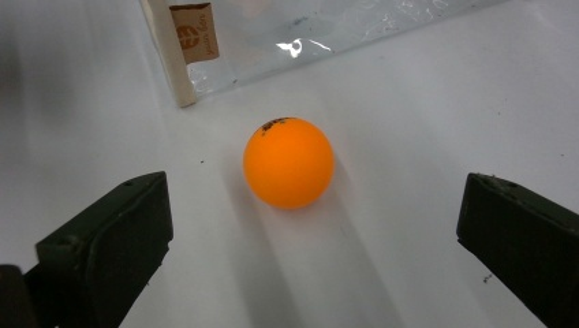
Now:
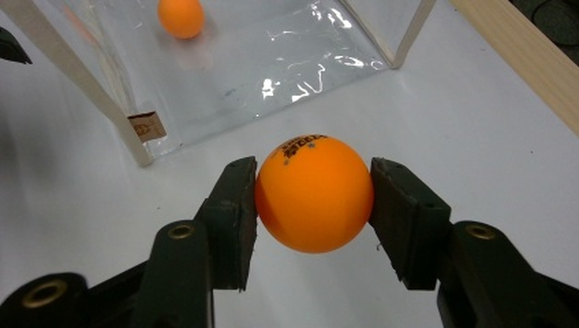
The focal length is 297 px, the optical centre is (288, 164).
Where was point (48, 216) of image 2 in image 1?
[54, 164]
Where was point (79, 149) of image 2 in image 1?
[102, 83]
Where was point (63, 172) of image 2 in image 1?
[78, 110]
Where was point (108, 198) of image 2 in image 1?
[134, 146]
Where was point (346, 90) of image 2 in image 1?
[458, 23]
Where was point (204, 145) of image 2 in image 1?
[265, 83]
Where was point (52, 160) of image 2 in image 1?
[66, 94]
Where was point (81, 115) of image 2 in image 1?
[107, 42]
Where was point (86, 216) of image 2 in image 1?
[104, 167]
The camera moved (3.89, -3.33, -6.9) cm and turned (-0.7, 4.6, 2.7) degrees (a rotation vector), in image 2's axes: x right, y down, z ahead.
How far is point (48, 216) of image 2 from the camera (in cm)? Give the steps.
In image 1: (54, 164)
Lens distortion: small
Without the rotation = (54, 164) rotated by (0.7, -4.6, -2.7) degrees = (13, 173)
Shift in y = 173 − 216 = -43 px
Pixels from centre = 173 − 164 = 9 px
Depth = (focal length × move down − pixels from centre × move ahead) ÷ shift = (297 × (-3.33) − 9 × (-6.9)) ÷ (-43) = (-989.01 − (-62.1)) ÷ (-43) = -926.91 ÷ (-43) = 21.6 cm
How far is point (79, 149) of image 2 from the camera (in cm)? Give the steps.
In image 1: (102, 83)
Lens distortion: small
Without the rotation = (102, 83) rotated by (0.7, -4.6, -2.7) degrees = (62, 84)
Shift in y = 84 − 149 = -65 px
Pixels from centre = 84 − 164 = -80 px
Depth = (focal length × move down − pixels from centre × move ahead) ÷ shift = (297 × (-3.33) − (-80) × (-6.9)) ÷ (-65) = (-989.01 − 552) ÷ (-65) = -1541.01 ÷ (-65) = 23.7 cm
